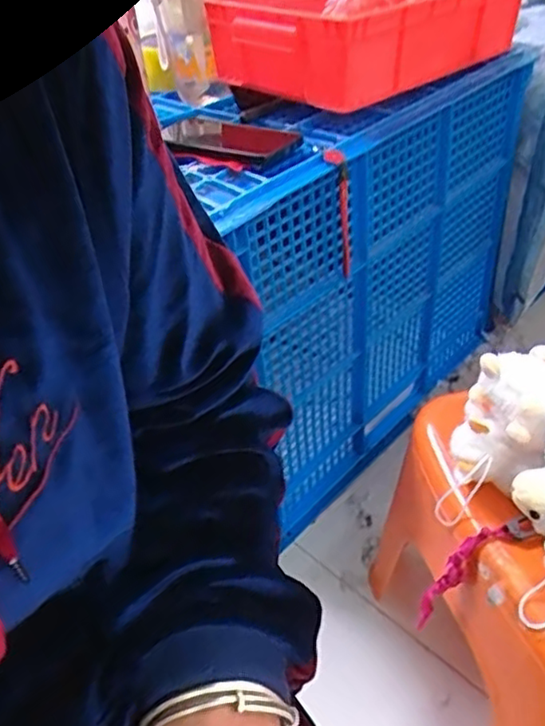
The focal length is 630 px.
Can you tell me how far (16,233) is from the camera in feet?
0.750

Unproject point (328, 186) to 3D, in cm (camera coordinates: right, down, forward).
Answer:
(5.8, -18.4, 64.7)

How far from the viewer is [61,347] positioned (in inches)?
10.11

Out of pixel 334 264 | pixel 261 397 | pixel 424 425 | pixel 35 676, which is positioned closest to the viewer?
pixel 35 676

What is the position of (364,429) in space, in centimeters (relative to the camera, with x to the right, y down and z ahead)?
(14.0, 10.2, 96.2)

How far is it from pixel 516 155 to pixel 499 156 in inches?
2.15

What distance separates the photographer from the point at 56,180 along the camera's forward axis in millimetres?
233

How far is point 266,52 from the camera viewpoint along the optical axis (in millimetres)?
688

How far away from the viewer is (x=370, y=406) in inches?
37.55

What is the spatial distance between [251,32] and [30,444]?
1.983 feet

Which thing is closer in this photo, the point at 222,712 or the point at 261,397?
the point at 222,712

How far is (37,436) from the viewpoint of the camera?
0.823ft

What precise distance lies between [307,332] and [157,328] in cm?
46.0

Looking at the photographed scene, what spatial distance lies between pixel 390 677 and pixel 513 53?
838mm

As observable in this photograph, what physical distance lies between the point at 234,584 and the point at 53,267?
17.3cm

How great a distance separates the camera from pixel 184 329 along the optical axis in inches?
12.89

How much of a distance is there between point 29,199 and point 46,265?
1.02 inches

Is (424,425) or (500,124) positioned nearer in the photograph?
(424,425)

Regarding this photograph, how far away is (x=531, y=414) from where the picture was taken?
48.2cm

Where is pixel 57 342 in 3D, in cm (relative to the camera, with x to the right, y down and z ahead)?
(-8.8, -0.9, 25.5)

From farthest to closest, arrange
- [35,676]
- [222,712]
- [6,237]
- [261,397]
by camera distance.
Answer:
[261,397] → [35,676] → [222,712] → [6,237]

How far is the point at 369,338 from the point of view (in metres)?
0.835
